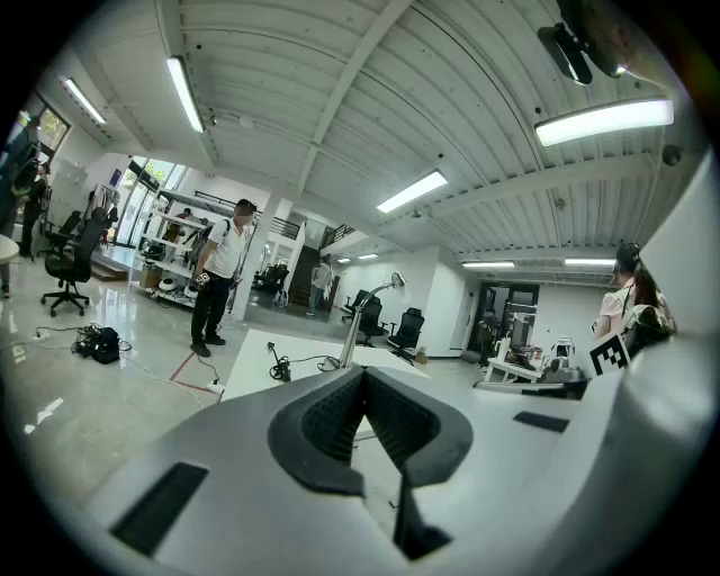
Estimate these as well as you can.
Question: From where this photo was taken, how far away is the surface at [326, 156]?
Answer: 7.1 ft

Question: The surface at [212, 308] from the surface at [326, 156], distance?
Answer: 8.4 ft

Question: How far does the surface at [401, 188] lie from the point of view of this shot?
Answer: 8.2 ft

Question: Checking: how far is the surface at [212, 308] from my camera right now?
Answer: 5.0 ft

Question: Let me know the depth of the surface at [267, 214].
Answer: 9.7 ft

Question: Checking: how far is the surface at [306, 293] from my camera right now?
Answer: 15.8 ft

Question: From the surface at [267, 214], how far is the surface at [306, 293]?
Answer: 8.1 ft

